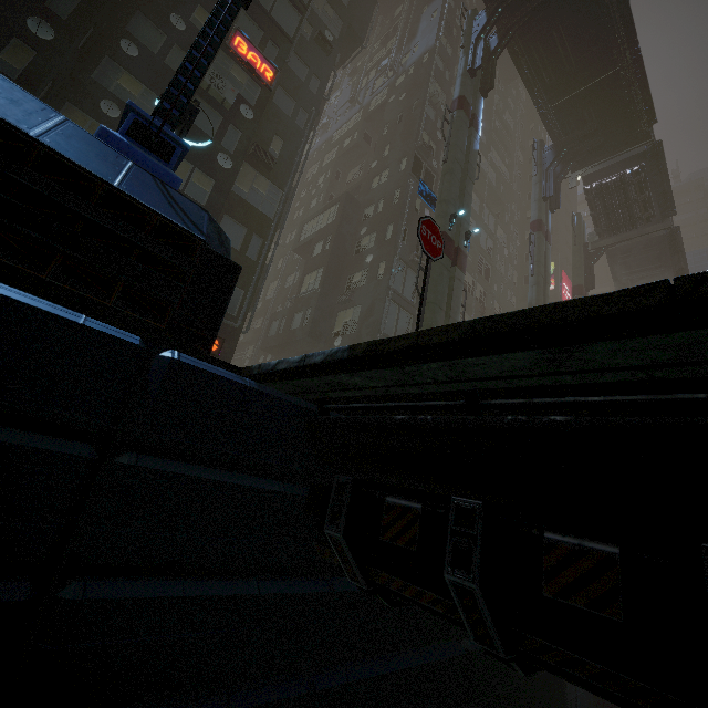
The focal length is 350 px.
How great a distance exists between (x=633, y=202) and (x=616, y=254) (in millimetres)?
6109

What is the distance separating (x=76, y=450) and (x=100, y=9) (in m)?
17.2

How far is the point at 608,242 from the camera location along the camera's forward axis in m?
30.6

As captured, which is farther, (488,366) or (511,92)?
(511,92)

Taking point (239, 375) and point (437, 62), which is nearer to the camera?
point (239, 375)

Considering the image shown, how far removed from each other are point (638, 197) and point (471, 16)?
57.7ft

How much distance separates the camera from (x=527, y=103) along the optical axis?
4938 cm

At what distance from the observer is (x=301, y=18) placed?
739 inches

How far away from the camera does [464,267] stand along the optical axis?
16297 mm

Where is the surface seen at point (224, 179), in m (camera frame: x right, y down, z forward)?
(-5.38, -7.21, 14.64)

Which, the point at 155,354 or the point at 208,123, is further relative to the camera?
the point at 208,123

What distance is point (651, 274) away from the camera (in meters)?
31.3

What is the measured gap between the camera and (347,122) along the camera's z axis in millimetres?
36531

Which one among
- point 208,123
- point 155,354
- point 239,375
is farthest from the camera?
point 208,123

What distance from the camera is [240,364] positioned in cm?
3161

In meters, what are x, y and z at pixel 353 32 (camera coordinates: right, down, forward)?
(-0.04, -22.40, 24.67)

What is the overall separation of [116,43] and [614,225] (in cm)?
3346

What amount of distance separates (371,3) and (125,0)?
64.9 feet

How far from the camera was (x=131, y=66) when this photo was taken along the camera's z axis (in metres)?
14.1

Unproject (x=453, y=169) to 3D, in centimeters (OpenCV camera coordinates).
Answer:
(472, -879, 1689)

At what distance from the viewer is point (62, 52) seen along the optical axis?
11305 mm

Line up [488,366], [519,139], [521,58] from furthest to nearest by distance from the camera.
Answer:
[519,139]
[521,58]
[488,366]

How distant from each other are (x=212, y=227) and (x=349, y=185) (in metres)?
32.4
